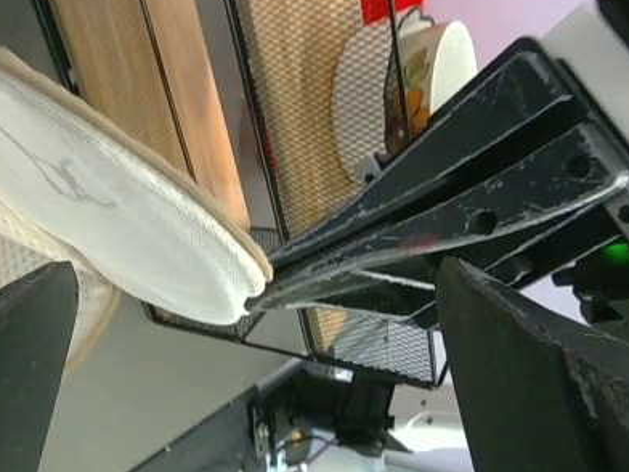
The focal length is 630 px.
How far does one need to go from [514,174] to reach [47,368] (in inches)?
5.96

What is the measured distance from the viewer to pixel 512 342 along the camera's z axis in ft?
0.36

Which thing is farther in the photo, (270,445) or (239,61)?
(270,445)

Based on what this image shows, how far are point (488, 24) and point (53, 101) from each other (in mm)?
850

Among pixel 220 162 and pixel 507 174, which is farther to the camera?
pixel 220 162

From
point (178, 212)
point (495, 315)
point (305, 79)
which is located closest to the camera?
point (495, 315)

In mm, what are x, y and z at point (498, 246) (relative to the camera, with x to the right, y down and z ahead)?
(63, 3, 226)

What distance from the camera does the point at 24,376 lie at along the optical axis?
0.12 metres

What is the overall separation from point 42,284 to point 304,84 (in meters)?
0.29

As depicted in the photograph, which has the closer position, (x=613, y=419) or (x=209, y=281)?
(x=613, y=419)

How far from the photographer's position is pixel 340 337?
45.6 cm

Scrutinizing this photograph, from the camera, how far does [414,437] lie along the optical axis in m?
0.65

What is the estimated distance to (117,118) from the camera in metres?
0.42

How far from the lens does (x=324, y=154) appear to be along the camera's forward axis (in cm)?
42.7

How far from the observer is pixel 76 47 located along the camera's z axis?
0.40 meters

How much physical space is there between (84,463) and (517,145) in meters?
0.41

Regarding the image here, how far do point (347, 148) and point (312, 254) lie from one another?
22.8cm

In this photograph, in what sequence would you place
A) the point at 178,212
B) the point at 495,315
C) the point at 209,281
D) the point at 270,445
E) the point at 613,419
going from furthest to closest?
the point at 270,445 → the point at 209,281 → the point at 178,212 → the point at 495,315 → the point at 613,419

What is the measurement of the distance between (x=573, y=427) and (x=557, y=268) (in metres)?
0.16

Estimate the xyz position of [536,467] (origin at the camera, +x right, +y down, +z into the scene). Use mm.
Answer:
(34, 35, 102)

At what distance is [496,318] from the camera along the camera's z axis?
116 millimetres

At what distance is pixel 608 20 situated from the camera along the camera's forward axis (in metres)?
0.21

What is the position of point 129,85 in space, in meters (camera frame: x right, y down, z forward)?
(-0.123, -0.099, 0.399)
